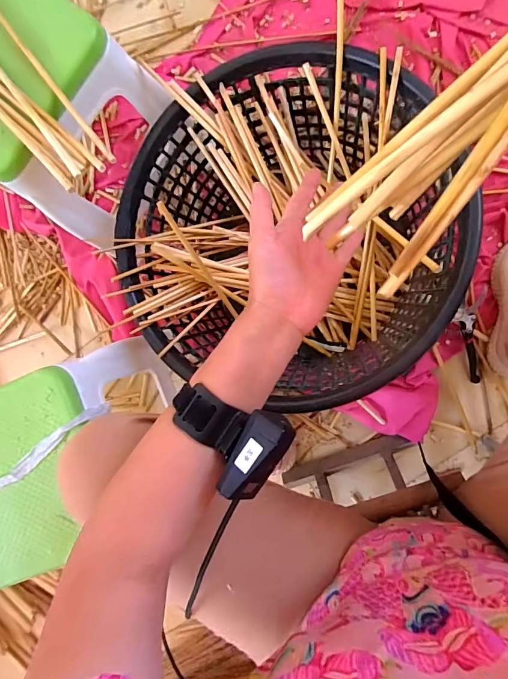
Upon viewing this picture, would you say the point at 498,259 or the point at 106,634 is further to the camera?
the point at 498,259

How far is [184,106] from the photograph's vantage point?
555 mm

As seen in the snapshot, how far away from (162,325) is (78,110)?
30.1cm

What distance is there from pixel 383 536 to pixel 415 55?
0.811 metres

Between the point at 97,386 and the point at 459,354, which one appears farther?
the point at 459,354

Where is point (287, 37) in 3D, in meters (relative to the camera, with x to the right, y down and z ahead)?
(0.068, -0.608, 0.747)

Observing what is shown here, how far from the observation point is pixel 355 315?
63.7cm

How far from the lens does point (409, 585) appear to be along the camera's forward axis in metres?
0.303

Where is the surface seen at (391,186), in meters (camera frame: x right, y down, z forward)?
(0.093, -0.102, 0.248)

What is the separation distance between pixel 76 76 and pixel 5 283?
0.556 meters

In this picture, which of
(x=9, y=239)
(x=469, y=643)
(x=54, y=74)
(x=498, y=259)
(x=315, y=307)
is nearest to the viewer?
(x=469, y=643)

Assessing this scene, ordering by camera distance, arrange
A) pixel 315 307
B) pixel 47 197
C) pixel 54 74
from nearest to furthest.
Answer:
1. pixel 315 307
2. pixel 54 74
3. pixel 47 197

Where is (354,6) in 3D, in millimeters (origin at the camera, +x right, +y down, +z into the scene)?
(193, -637, 701)

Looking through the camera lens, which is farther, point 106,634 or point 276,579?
point 276,579

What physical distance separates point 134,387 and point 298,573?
536 mm

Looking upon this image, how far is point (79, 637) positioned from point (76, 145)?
481 mm

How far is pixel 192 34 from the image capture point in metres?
0.779

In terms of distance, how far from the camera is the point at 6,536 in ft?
1.699

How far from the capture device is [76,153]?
0.465 metres

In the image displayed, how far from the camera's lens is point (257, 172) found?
0.586m

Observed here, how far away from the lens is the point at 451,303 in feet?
1.526

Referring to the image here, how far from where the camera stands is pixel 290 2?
29.10 inches

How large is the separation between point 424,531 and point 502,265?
1.577 feet
